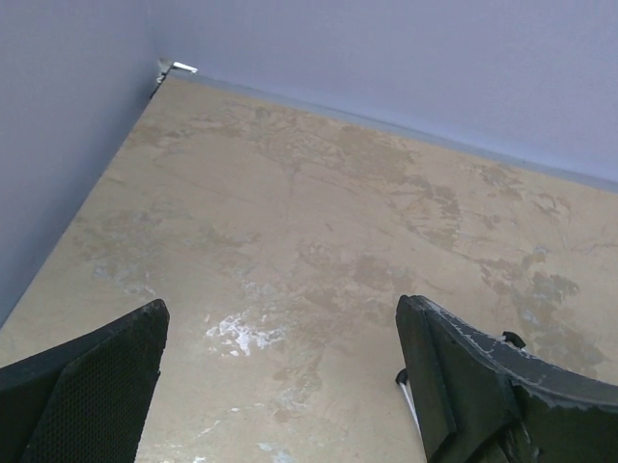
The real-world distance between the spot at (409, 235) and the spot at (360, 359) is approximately seventeen centimetres.
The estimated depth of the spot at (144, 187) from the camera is fifty centimetres.
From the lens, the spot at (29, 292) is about forty-two centimetres away.
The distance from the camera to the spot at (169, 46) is sixty-two centimetres.
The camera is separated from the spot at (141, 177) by fifty-one centimetres.
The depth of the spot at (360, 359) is forty-two centimetres.
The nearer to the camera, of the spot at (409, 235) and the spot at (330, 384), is the spot at (330, 384).
